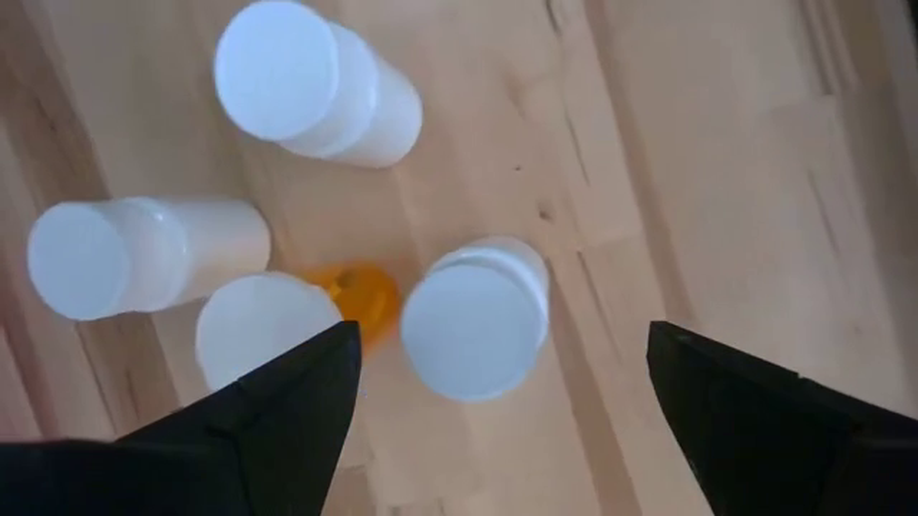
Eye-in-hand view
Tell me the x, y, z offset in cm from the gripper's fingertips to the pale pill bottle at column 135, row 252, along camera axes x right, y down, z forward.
(-10.8, -2.0, 2.6)
